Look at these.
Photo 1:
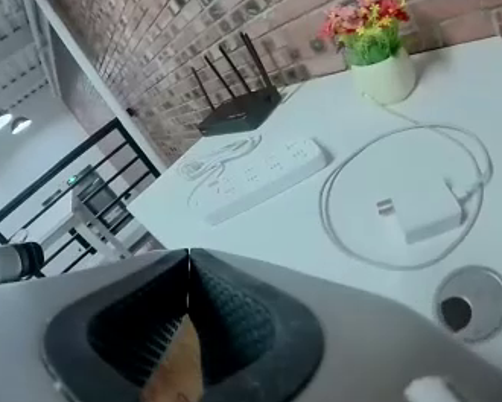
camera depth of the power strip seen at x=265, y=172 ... 369 millimetres.
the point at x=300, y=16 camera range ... 470 millimetres.
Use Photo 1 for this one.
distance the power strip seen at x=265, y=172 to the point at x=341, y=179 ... 114 millimetres.
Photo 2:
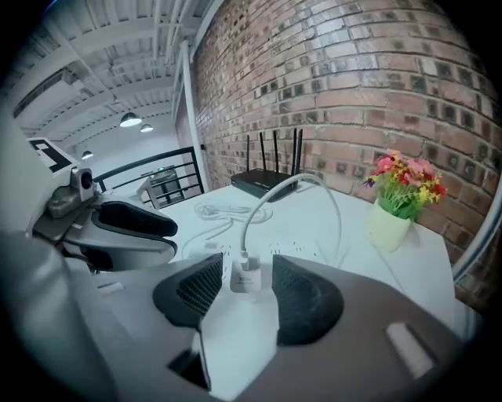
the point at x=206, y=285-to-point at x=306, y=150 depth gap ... 363 millimetres.
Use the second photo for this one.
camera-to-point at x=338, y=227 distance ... 233 millimetres.
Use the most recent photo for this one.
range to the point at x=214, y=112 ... 979 millimetres.
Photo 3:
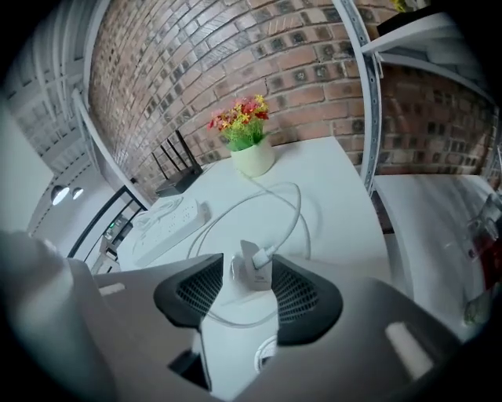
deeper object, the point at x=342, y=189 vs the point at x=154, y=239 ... The point at x=154, y=239.
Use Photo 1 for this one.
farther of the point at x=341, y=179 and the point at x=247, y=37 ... The point at x=247, y=37.
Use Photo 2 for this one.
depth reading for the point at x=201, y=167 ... 1462 millimetres.
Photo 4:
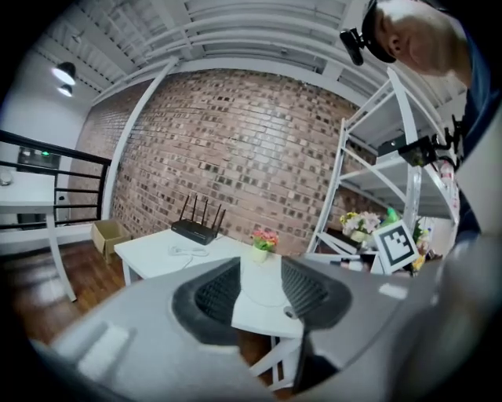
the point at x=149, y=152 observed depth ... 895 millimetres.
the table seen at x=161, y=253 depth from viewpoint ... 382 millimetres.
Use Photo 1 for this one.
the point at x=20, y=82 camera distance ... 2359 millimetres.
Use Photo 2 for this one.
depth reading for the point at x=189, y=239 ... 254 millimetres.
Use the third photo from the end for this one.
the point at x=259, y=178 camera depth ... 460 millimetres.
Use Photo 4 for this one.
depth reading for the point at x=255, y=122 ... 831 millimetres.
